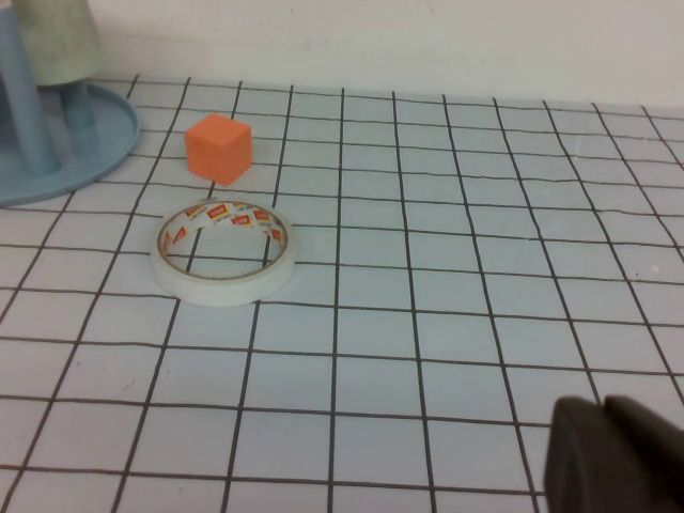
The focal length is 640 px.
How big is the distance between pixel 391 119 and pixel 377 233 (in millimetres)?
174

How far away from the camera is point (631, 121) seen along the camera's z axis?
2.065 ft

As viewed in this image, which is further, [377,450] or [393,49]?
[393,49]

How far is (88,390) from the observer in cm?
34.7

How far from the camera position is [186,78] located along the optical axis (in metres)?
0.630

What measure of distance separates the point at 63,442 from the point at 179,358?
0.073m

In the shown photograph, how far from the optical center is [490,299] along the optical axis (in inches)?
16.66

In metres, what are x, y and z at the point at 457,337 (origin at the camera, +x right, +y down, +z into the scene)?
(0.077, 0.045, 0.396)

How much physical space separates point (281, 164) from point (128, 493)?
11.79 inches

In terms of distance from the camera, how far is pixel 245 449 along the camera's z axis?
32.6cm

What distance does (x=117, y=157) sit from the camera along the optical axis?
1.654ft

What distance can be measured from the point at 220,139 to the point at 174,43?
18.4cm

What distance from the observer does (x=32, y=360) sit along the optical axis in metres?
0.359

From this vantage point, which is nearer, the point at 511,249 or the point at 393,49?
the point at 511,249

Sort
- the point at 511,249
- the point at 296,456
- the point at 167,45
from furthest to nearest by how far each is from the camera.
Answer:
the point at 167,45 > the point at 511,249 > the point at 296,456

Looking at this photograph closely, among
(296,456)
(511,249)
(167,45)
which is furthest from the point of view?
(167,45)

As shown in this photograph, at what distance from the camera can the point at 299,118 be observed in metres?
0.589

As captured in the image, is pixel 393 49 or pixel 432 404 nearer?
pixel 432 404

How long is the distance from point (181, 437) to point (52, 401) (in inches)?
2.83

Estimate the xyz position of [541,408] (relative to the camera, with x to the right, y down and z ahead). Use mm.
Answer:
(115, 80, 360)

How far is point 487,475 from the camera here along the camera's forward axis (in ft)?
1.071

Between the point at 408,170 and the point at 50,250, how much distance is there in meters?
0.280

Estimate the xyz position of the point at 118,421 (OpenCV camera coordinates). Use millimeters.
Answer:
(-110, 81, 333)
